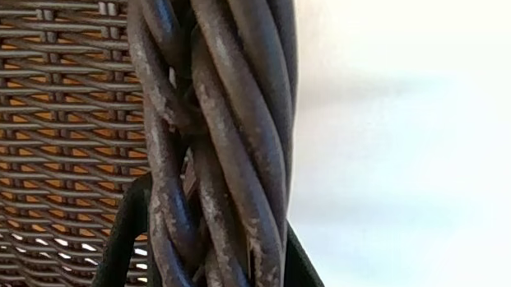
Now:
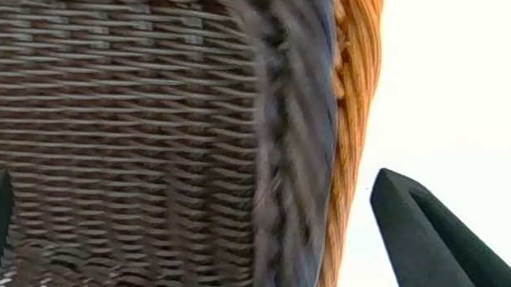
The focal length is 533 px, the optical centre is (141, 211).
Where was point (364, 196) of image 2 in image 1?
[335, 56]
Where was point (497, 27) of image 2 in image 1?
out of view
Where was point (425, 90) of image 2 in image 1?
out of view
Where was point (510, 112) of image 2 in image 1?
out of view
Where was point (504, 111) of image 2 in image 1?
out of view
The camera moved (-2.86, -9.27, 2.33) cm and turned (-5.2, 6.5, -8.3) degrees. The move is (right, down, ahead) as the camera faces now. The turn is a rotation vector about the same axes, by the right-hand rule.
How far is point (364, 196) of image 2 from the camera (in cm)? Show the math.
In image 1: (335, 56)
Lens distortion: small
Without the rotation = (335, 56) rotated by (5.2, -6.5, 8.3) degrees = (297, 34)
Disparity in y = 34 - 196 = -162 px
Pixels from centre = 34 - 211 = -177 px
Depth = (focal length · move down - pixels from centre · move ahead) / disparity = (533 · (-9.27) - (-177) · 2.33) / (-162) = (-4940.91 - (-412.41)) / (-162) = -4528.5 / (-162) = 28.0 cm
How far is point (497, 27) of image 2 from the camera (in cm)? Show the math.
In image 1: out of view, so can't triangulate
Depth by eye ≈ 23.1 cm
